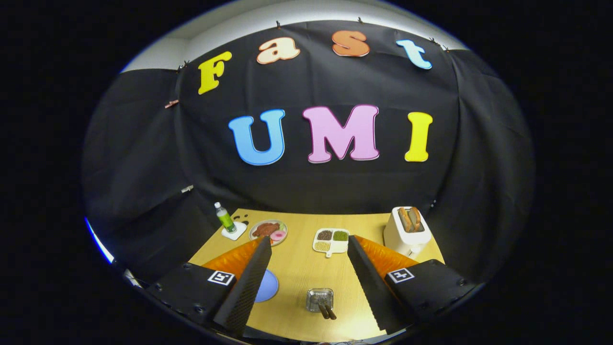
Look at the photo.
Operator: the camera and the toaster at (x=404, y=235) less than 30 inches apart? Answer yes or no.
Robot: yes
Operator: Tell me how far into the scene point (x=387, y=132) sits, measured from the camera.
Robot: 24.8 inches
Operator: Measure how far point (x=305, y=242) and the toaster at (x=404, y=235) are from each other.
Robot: 16.8 inches
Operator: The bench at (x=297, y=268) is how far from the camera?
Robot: 20.2 inches
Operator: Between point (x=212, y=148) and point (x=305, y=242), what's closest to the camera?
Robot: point (x=305, y=242)
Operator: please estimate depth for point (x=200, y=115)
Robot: 28.3 inches
